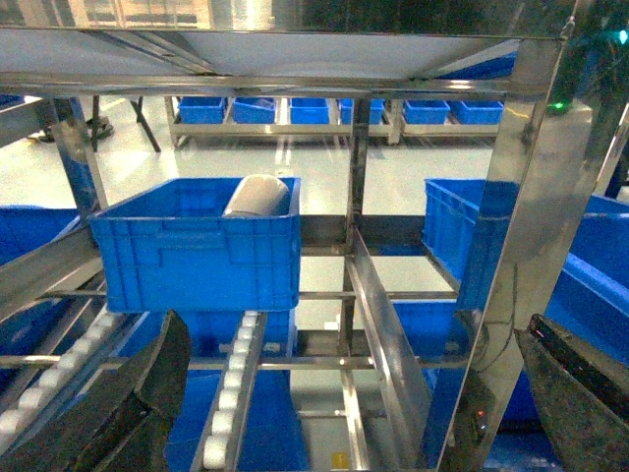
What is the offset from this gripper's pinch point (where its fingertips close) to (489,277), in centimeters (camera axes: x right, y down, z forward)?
(8.7, -0.4, 12.6)

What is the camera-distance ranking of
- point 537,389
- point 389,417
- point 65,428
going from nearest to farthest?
point 65,428 < point 537,389 < point 389,417

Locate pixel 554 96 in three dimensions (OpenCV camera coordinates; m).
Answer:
(0.102, -0.065, 0.172)

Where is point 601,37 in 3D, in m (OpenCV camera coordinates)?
(0.114, -0.085, 0.160)

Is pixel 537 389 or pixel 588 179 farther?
pixel 588 179

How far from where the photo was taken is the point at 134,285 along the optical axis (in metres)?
0.63

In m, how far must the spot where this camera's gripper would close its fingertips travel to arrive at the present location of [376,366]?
0.54

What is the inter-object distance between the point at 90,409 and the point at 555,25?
0.20 metres

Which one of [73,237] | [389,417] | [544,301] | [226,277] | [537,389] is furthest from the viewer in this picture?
[73,237]

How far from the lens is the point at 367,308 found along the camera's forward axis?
74.5 centimetres

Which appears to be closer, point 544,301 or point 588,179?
point 588,179

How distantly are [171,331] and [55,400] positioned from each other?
522mm

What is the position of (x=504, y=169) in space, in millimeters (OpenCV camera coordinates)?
(95, -39, 206)

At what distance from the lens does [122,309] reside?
2.110ft

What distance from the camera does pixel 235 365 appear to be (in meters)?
0.54

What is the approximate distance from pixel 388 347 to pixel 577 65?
18.77 inches

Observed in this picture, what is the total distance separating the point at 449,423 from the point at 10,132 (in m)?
0.89

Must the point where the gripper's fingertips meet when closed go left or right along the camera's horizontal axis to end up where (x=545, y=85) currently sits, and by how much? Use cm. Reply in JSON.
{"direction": "right", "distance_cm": 9.0}

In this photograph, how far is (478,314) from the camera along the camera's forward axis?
241 mm

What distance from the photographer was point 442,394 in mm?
309

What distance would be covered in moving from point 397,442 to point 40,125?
0.91 metres

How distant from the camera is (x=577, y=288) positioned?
1.378 ft

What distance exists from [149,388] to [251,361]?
510 millimetres

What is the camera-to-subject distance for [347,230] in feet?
3.42

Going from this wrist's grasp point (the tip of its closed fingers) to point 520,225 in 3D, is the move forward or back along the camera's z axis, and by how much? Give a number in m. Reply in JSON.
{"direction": "forward", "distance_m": 0.103}

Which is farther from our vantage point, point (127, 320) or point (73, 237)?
point (73, 237)

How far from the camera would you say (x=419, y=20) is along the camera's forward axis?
6.17 inches
